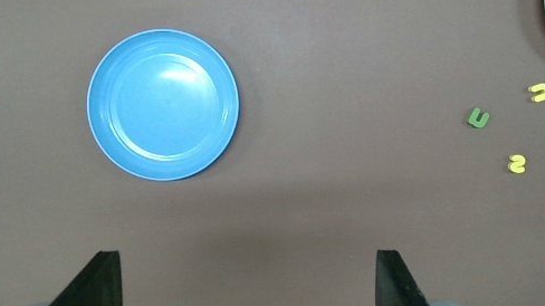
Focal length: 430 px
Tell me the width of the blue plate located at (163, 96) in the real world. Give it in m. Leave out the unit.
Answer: 0.20
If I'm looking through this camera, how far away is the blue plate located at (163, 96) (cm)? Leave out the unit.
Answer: 58
